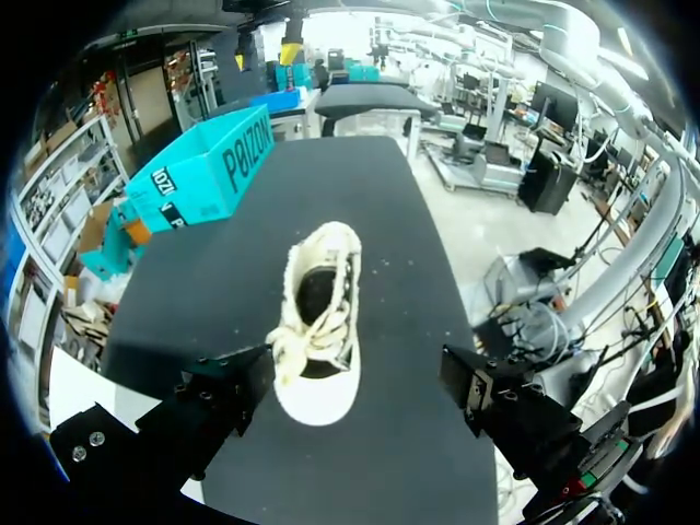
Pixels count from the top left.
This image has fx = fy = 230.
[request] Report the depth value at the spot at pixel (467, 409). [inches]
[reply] Approximately 3 inches
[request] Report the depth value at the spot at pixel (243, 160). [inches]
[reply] Approximately 18 inches
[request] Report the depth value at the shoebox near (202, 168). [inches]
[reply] Approximately 13 inches
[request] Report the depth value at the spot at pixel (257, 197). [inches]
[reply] Approximately 18 inches
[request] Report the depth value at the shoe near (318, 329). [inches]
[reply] Approximately 8 inches
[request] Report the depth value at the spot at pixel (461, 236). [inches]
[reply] Approximately 58 inches
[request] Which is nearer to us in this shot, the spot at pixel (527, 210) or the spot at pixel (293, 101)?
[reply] The spot at pixel (293, 101)
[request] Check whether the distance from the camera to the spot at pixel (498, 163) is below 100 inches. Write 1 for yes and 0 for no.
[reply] 1
